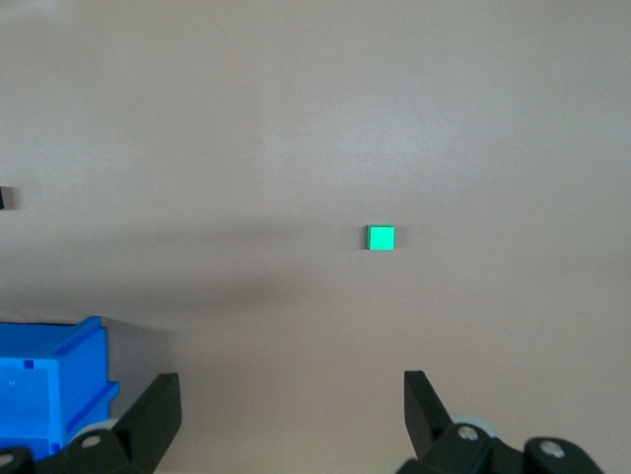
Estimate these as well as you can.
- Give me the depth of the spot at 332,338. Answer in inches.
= 25.2
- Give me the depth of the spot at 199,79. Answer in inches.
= 22.7
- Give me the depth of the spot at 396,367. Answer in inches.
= 25.5
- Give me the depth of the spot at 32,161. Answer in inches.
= 23.5
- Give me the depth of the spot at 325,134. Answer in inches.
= 23.2
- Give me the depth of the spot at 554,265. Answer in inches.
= 24.4
